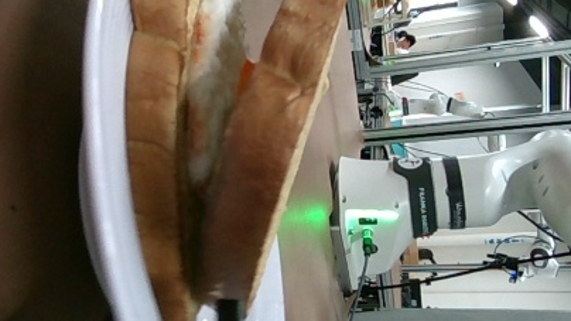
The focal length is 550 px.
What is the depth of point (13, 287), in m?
0.16
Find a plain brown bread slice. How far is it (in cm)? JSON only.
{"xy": [274, 108], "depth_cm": 13.7}
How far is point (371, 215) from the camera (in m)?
0.82
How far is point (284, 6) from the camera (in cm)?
15.5
